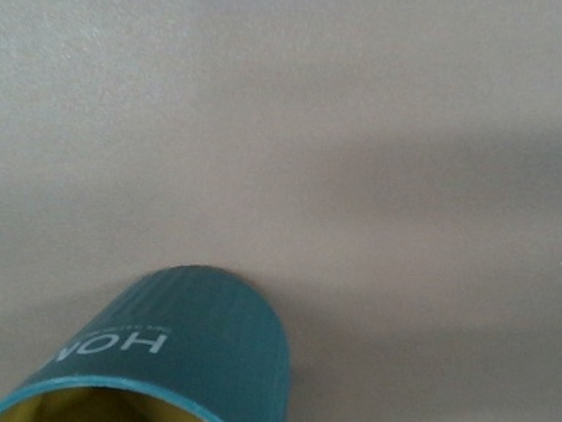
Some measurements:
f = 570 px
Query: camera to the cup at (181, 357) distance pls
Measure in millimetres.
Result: 148 millimetres
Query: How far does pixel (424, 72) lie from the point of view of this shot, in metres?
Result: 0.199 metres
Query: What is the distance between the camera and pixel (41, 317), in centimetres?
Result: 23.0 centimetres
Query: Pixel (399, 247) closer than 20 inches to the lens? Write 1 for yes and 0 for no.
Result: 1
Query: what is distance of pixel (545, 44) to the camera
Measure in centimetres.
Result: 19.4 centimetres
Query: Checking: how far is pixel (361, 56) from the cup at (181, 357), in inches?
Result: 4.7 inches
